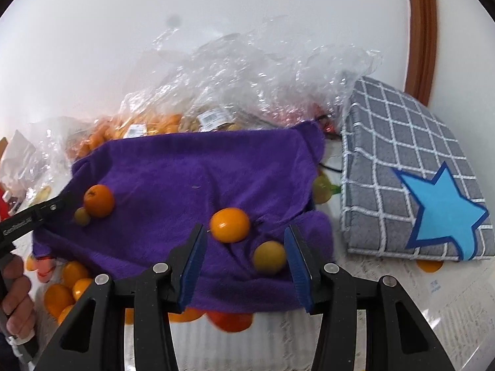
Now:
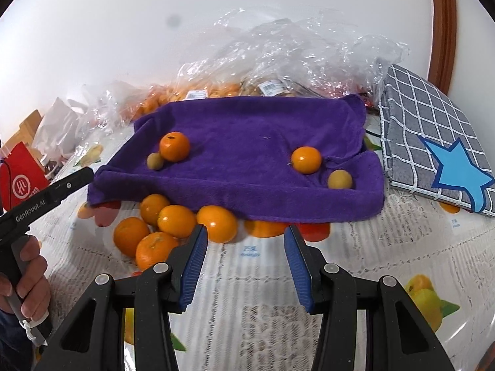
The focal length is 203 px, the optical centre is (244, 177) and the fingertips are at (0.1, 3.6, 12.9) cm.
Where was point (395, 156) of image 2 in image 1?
[356, 208]
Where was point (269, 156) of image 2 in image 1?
[192, 215]
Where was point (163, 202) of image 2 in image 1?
[81, 272]
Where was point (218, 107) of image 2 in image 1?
[152, 146]
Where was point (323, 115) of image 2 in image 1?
[269, 151]
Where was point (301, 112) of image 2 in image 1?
[243, 148]
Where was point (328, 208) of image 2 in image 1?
[250, 296]
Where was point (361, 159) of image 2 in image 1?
[303, 223]
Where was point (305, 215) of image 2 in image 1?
[222, 302]
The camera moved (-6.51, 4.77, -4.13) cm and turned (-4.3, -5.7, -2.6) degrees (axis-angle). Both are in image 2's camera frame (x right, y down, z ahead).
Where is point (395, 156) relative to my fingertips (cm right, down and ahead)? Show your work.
Match in image 1: (356, 208)
Lens distortion: too large to triangulate
Depth ≈ 19.8 cm
Right of the camera ≈ 18.4 cm
Down from the camera ≈ -2.6 cm
Offset = (right, down, depth) - fingertips = (18.4, -2.6, 19.8) - (0.1, 3.6, 12.9) = (18.3, -6.2, 6.9) cm
Between the fingers? no
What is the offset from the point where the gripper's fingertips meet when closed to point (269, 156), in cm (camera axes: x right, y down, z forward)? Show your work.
Match in image 1: (192, 215)
Lens distortion: small
Corrected for the turn = (192, 215) rotated by (4.3, 5.7, 2.6) degrees = (212, 197)
Shift in x = 212 - 269 = -57 px
Pixels from centre = 212 - 244 = -32 px
Depth = (focal length * move right - pixels from centre * move ahead) / shift = (203 * (-6.51) - (-32) * (-4.13)) / (-57) = (-1321.53 - 132.16) / (-57) = -1453.69 / (-57) = 25.5 cm
Right of the camera = (x - centre x) * depth / focal length = (269 - 244) * 25.5 / 203 = 3.1 cm
Down from the camera = (y - centre y) * depth / focal length = (156 - 177) * 25.5 / 203 = -2.6 cm
Offset = (right, down, depth) - fingertips = (3.1, -2.6, 25.5) - (0.1, 3.6, 12.9) = (3.0, -6.2, 12.6) cm
Between the fingers? no
